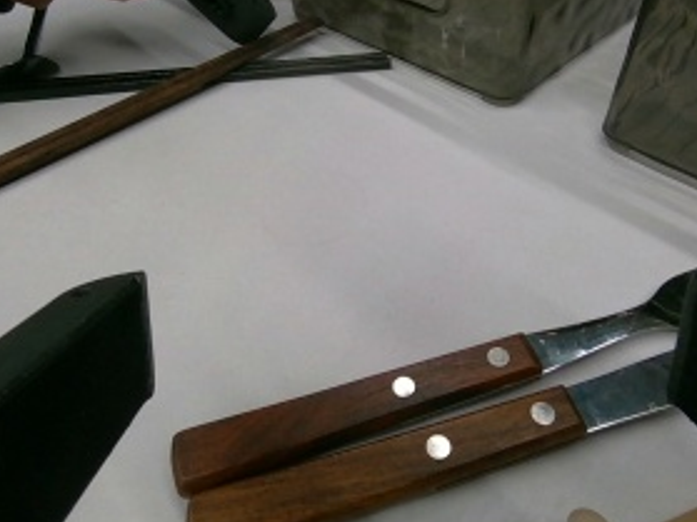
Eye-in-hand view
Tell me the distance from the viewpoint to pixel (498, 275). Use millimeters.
173 millimetres
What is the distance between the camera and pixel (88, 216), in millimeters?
211 millimetres
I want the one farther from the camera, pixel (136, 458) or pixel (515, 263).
pixel (515, 263)
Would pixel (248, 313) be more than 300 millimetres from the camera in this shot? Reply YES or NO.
NO
